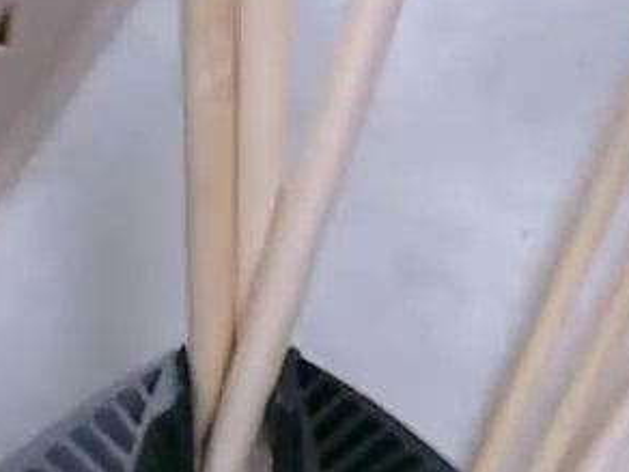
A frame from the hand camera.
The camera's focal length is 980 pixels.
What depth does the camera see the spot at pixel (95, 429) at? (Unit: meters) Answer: 0.113 meters
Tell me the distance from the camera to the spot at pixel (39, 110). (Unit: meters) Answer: 0.196 meters
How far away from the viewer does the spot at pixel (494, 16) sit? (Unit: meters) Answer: 0.182 meters
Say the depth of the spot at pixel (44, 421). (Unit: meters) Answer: 0.207 meters
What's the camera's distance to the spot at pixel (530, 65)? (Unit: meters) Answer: 0.182 meters
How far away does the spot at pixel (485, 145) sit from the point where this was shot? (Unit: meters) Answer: 0.186 meters
